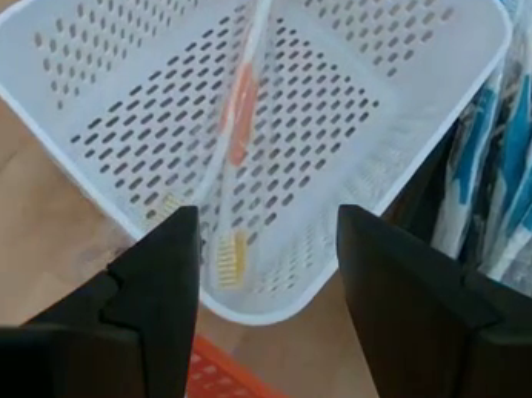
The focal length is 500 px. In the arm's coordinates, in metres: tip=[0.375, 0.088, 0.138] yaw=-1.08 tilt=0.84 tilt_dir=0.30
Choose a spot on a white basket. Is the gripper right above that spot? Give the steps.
White basket: at (29, 39)
Spot straight below the gripper: (182, 310)
Error right in the image ≈ -0.073 m
Error up in the image ≈ 0.088 m
Image right, in the arm's axes = (cos(yaw), sin(yaw)) = (cos(-1.08), sin(-1.08)) = (0.471, -0.882)
Image up, in the arm's axes = (-sin(yaw), cos(yaw)) = (0.882, 0.471)
Move = error right × image right + error up × image up = -0.073 × (0.471, -0.882) + 0.088 × (0.882, 0.471) = (0.043, 0.106) m
Goal = tip + move = (0.375, 0.088) + (0.043, 0.106) = (0.418, 0.194) m
Distance to move = √(0.043² + 0.106²) = 0.114 m
Lined up (within 0.02 m)? 0.114 ≥ 0.02, so no
